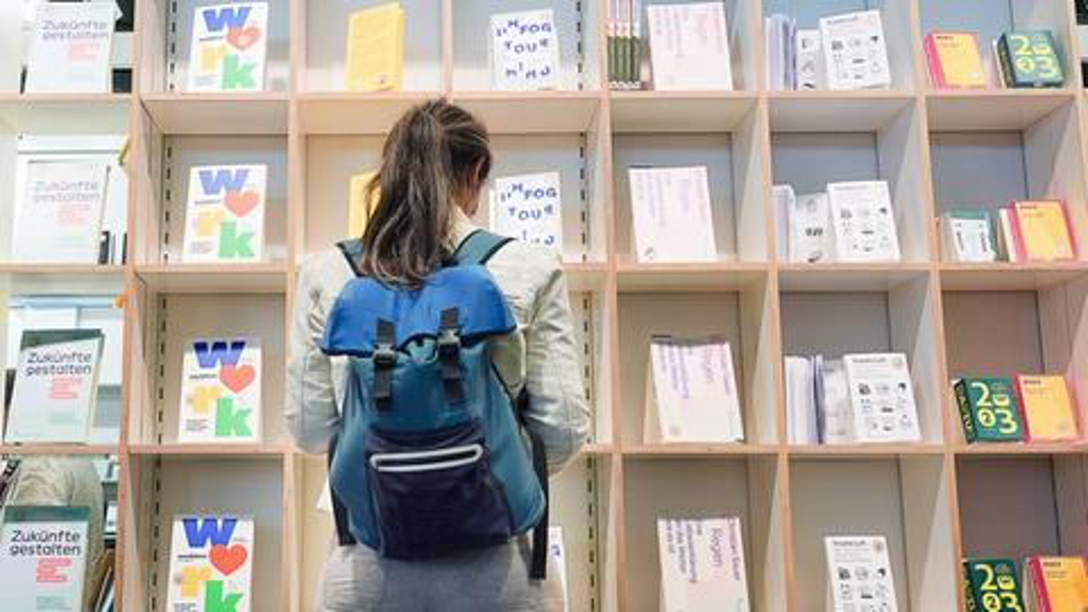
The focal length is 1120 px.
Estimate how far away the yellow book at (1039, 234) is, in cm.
305.7
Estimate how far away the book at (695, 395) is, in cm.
291.8
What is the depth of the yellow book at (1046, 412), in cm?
298.8
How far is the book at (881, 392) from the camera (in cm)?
292.6
